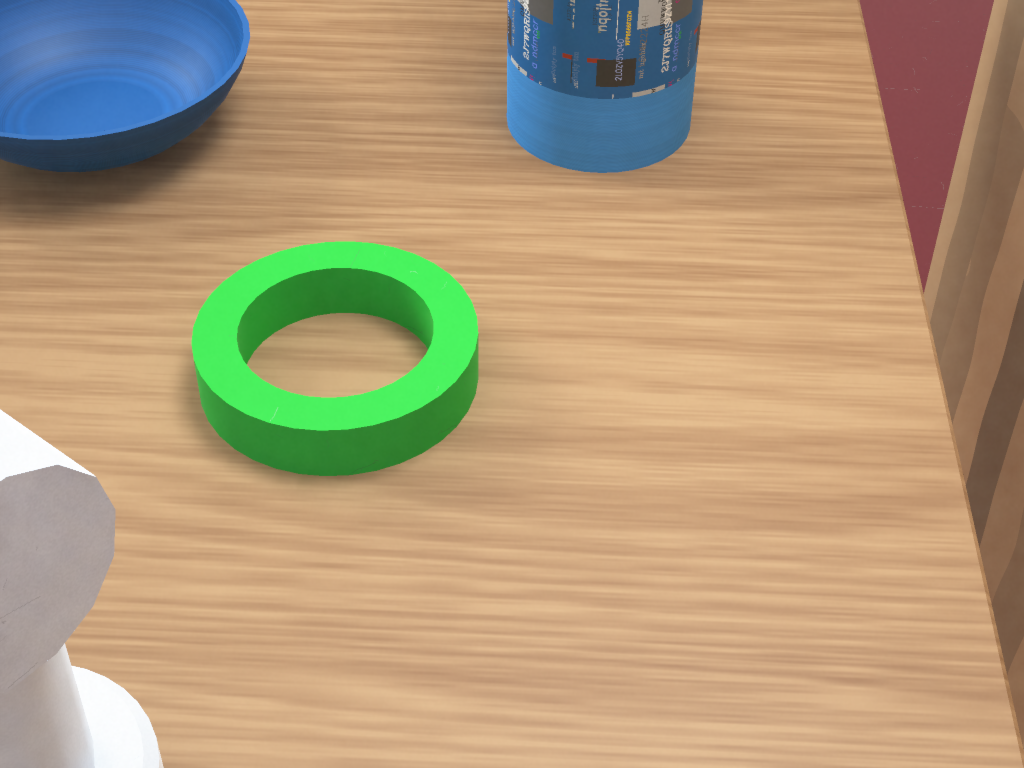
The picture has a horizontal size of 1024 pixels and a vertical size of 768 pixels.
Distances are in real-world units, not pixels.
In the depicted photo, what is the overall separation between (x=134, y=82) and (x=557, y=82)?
0.216 meters

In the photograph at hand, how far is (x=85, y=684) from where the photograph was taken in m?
0.491

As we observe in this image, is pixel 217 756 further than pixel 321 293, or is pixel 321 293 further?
pixel 321 293

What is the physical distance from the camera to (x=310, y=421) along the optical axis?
0.590 metres

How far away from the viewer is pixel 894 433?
623mm

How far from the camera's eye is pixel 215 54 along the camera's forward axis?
2.541 feet

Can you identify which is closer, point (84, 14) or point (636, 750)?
point (636, 750)

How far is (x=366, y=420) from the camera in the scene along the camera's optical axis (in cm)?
59.1

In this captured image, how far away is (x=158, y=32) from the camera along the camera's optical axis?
2.611 feet

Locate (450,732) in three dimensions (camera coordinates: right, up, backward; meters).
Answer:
(-0.020, -0.112, -0.521)

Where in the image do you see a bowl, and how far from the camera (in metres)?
(112, 77), 0.791 metres

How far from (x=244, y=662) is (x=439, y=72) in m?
0.366

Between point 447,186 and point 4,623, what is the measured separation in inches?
15.51

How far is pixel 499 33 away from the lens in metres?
0.832

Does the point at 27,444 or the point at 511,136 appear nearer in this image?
the point at 27,444

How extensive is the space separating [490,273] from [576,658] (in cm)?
20.5

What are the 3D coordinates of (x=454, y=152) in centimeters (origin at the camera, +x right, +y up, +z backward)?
(-2.7, 10.8, -75.5)

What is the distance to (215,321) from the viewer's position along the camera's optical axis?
0.630 m
